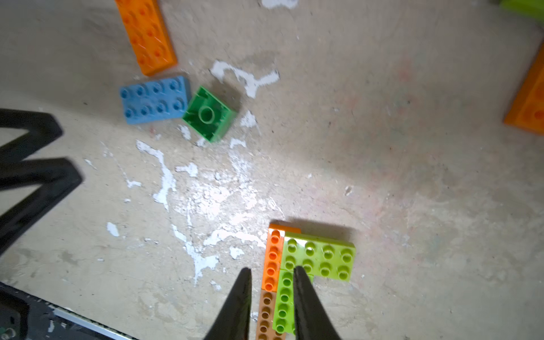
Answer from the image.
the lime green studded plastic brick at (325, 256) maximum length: 6.2 cm
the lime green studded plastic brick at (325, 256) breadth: 3.4 cm
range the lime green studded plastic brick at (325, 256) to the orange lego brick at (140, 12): 25.5 cm
